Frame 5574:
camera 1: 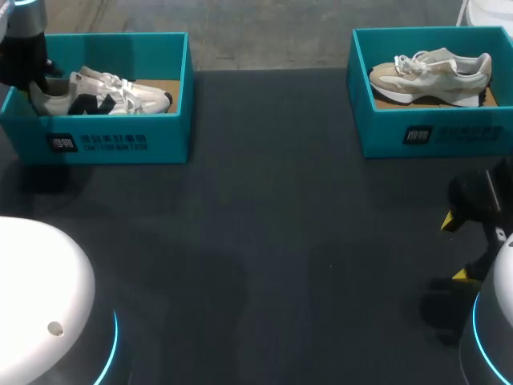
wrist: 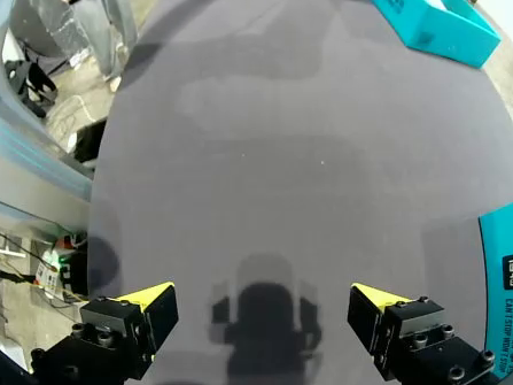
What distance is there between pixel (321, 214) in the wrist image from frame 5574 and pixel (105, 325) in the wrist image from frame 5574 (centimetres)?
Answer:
That's roughly 27.7 cm.
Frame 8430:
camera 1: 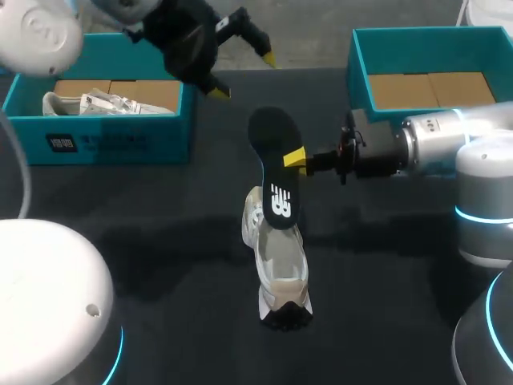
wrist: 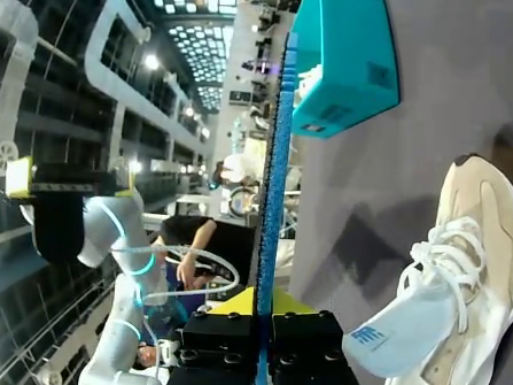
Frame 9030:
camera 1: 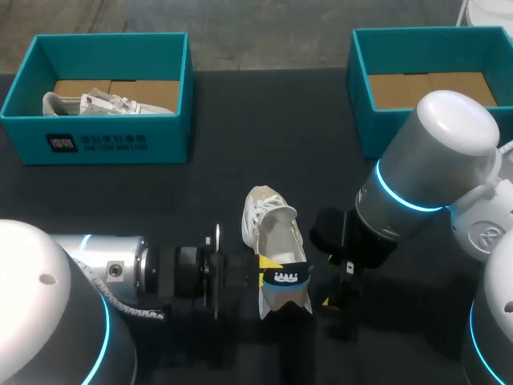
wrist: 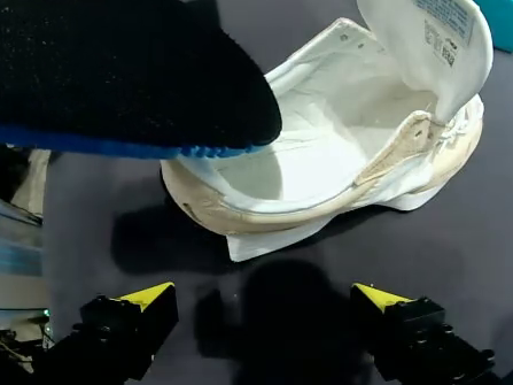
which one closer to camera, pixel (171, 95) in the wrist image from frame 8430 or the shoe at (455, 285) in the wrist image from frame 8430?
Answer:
The shoe at (455, 285) in the wrist image from frame 8430 is closer to the camera.
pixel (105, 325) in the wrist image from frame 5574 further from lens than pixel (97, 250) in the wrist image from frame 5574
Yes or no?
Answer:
No
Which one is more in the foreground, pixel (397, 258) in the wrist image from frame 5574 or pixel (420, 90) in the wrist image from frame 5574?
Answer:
Looks like pixel (397, 258) in the wrist image from frame 5574.
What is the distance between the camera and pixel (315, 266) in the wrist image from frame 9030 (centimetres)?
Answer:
The camera is 17.8 cm from pixel (315, 266) in the wrist image from frame 9030.
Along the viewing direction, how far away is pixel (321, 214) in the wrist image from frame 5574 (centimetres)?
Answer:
I'd estimate 30.4 cm.
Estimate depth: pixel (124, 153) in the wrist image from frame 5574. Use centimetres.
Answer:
It's 35.1 cm away.
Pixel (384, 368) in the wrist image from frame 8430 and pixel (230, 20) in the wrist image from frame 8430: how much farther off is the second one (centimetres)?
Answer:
539.6 cm, approximately.
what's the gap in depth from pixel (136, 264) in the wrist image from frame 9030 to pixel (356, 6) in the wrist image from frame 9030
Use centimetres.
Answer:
Just about 8.3 cm.
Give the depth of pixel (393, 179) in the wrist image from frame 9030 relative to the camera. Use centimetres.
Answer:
About 11.4 cm.
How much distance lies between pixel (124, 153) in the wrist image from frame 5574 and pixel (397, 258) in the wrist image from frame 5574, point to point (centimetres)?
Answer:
Best guess: 44.0 cm.
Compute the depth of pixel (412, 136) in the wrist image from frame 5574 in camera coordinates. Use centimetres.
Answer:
The camera is 33.5 cm from pixel (412, 136) in the wrist image from frame 5574.
